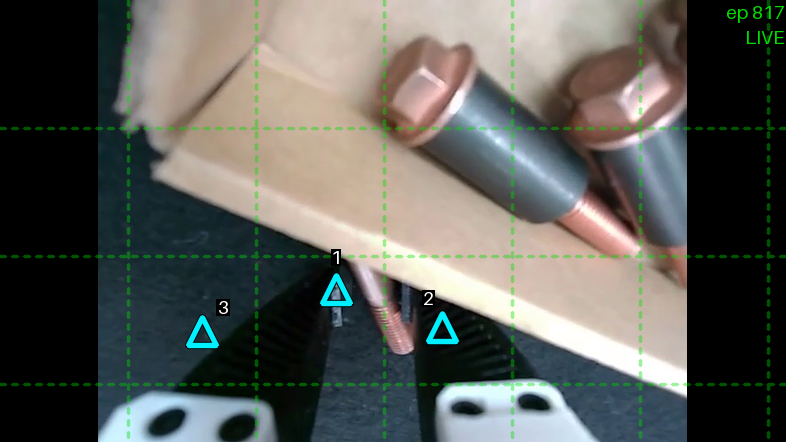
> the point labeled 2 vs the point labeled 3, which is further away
The point labeled 3 is the farther one.
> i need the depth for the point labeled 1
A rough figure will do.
Roughly 121 mm from the viewpoint.
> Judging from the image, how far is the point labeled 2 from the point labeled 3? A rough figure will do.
I get 86 mm.
